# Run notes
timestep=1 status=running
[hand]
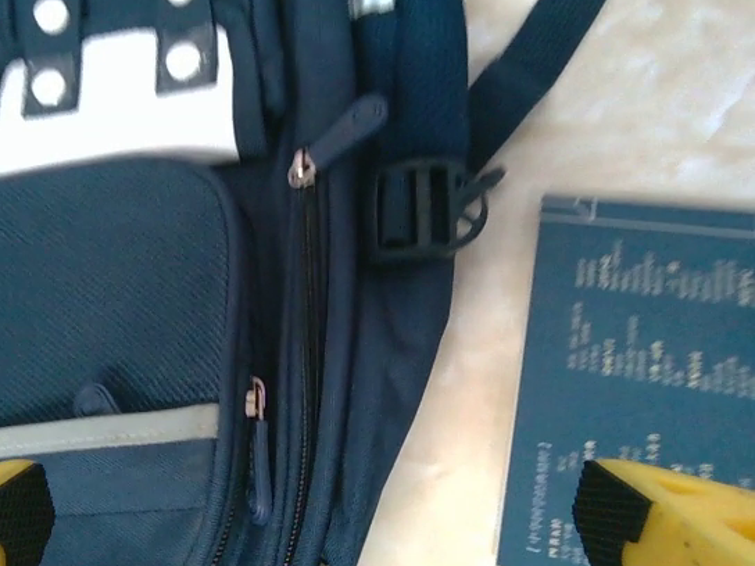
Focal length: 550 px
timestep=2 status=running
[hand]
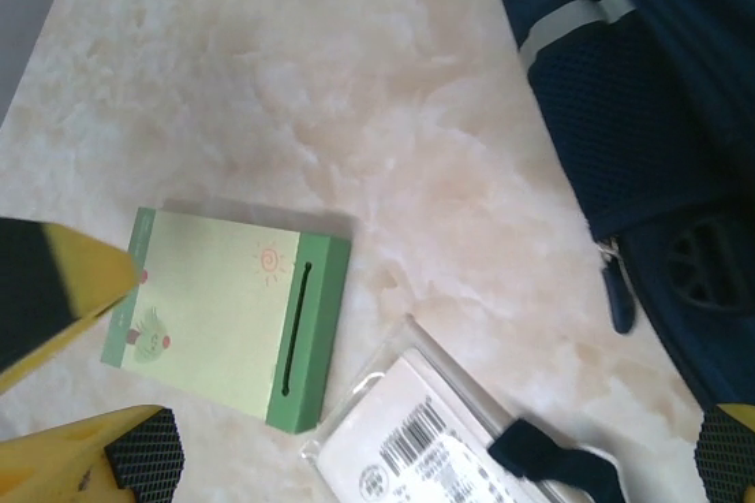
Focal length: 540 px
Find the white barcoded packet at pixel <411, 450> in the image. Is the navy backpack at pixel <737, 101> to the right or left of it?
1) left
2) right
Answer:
2
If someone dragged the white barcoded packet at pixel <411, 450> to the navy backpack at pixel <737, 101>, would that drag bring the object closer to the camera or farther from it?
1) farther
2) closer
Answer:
2
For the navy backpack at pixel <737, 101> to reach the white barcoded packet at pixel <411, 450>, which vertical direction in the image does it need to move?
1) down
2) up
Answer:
1
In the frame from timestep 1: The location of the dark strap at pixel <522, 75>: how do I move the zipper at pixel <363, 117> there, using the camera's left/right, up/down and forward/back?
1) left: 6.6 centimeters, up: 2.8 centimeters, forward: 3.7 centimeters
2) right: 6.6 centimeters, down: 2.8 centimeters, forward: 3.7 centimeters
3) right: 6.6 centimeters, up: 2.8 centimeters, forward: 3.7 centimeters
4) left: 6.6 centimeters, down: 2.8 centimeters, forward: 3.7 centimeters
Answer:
3
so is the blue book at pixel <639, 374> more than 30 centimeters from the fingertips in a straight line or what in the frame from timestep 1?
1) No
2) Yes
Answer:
1
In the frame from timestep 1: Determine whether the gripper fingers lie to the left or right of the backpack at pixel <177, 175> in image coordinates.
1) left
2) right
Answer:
2
